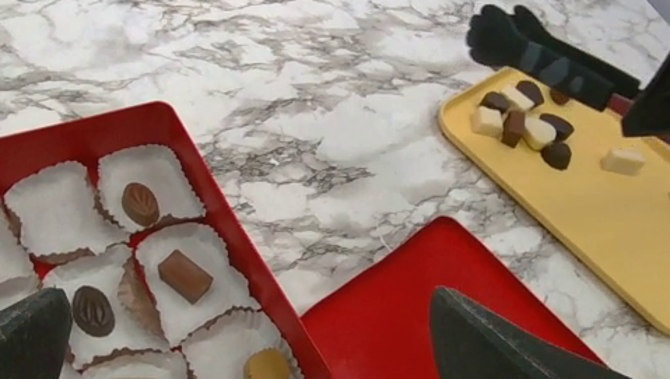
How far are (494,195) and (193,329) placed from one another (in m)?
0.32

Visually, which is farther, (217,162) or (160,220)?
(217,162)

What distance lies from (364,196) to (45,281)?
0.883 ft

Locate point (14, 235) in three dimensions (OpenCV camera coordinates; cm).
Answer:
(-21.9, 3.1, 39.3)

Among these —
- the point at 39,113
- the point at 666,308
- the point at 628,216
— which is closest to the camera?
the point at 39,113

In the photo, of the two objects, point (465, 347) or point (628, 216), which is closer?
point (465, 347)

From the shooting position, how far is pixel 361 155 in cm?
56.3

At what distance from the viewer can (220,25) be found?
61.6 centimetres

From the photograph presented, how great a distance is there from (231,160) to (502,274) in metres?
0.25

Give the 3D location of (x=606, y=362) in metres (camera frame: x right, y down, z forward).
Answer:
(0.218, 0.141, 0.503)

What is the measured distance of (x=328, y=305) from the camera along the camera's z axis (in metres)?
0.45

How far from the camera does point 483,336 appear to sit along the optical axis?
0.11m

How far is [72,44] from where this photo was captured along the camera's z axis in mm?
540

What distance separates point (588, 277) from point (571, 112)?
0.22 meters

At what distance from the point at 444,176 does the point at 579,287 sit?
152mm

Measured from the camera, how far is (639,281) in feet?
1.86

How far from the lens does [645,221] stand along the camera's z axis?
2.043ft

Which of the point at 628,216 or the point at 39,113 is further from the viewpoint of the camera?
the point at 628,216

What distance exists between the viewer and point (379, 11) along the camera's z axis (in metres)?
0.71

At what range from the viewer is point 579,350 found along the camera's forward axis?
494 millimetres

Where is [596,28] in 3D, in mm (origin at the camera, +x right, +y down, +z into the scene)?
(339, -209, 836)

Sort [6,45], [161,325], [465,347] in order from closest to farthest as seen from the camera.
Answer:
[465,347] → [161,325] → [6,45]

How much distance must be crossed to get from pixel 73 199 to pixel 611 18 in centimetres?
74.8
